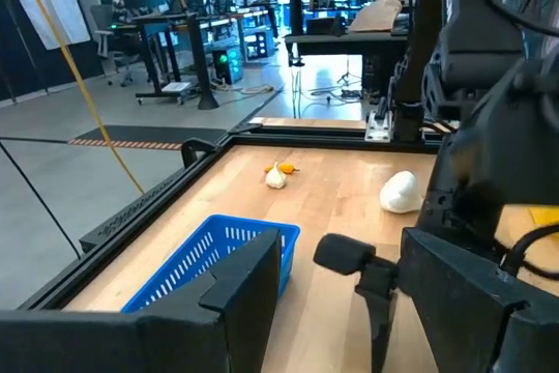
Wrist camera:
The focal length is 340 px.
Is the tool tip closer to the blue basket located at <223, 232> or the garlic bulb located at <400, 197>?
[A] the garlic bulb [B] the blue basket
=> [B] the blue basket
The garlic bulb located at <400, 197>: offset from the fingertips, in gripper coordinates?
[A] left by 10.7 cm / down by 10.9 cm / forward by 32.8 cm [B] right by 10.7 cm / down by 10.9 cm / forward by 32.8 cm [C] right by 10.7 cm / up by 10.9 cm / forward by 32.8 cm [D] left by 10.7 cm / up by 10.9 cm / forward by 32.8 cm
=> [B] right by 10.7 cm / down by 10.9 cm / forward by 32.8 cm
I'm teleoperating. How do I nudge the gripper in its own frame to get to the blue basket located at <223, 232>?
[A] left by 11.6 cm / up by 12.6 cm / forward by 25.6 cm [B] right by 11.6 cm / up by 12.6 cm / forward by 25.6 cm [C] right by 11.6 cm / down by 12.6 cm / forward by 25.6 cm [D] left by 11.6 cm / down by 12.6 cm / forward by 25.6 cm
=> [D] left by 11.6 cm / down by 12.6 cm / forward by 25.6 cm
